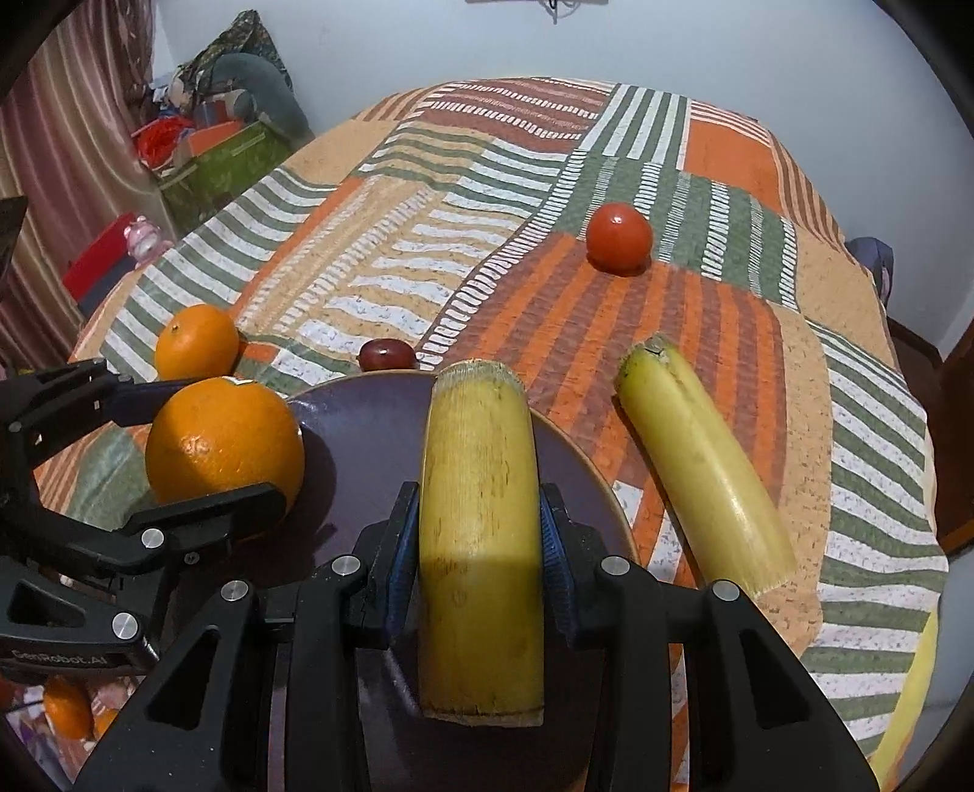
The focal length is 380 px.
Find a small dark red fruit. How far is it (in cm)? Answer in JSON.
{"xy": [380, 353], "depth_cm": 17.5}
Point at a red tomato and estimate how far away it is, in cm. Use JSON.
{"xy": [620, 234], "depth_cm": 20.9}
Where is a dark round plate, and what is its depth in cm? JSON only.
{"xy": [363, 427], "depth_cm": 15.8}
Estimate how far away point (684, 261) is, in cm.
22.7
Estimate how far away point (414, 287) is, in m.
0.22
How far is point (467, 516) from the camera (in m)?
0.09
